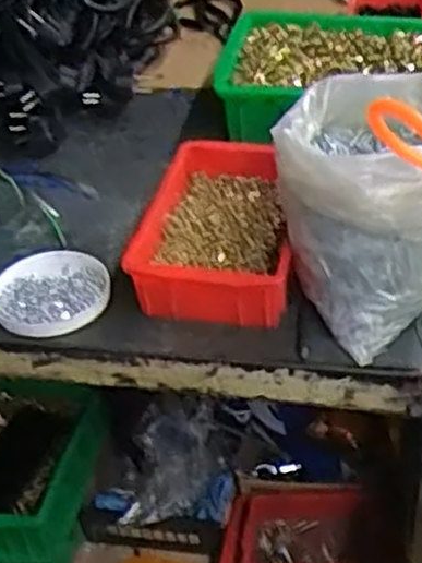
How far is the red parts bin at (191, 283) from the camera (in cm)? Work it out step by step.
Opposite edges: (206, 139), (206, 322)
Physical size ≈ 16.6 cm
Size in pixels = 322 − 139 = 183 px
Focal length ≈ 820 px
Depth = focal length × physical size / size in pixels = 820 × 16.6 / 183 = 74.4 cm
